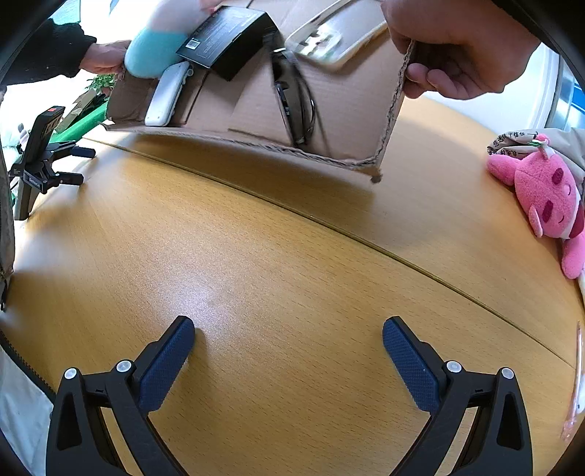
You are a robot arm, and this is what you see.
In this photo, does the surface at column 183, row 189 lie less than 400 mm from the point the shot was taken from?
Yes
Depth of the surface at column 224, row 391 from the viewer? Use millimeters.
~88 mm
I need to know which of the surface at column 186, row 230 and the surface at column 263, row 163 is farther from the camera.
The surface at column 263, row 163
